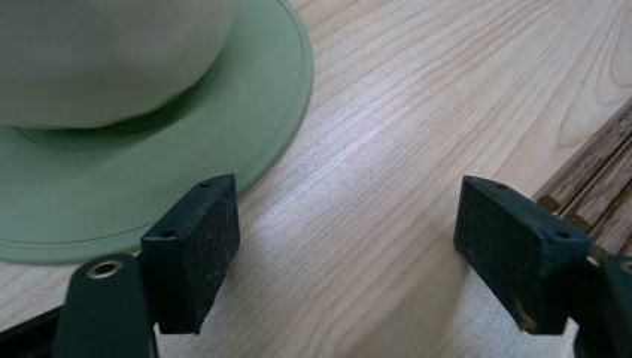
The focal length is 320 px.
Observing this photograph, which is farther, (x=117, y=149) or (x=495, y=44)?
(x=495, y=44)

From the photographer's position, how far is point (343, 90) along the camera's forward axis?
0.435 ft

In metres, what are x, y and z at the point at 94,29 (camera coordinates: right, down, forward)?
(-0.046, -0.031, 0.067)

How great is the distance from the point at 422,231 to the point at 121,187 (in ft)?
0.331

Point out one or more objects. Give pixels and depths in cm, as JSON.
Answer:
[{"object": "saucer", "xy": [149, 179], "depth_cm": 10.9}, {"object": "bowl", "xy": [112, 60], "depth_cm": 7.6}]

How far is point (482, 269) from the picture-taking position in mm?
80

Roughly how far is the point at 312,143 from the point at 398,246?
0.048 meters

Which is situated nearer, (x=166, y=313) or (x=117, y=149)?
(x=166, y=313)

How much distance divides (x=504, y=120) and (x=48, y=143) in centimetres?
17.1

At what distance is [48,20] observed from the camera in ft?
0.201

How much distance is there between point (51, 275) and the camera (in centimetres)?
9.8

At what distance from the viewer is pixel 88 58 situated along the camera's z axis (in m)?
0.072

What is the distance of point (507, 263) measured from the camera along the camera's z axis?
7.0cm

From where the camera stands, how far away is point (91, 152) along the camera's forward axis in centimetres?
11.4

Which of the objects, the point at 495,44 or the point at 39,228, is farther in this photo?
the point at 495,44

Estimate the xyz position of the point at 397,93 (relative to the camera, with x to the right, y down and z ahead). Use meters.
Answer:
(0.033, -0.035, 0.132)

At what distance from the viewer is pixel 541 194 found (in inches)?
4.39

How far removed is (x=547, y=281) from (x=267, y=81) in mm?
110
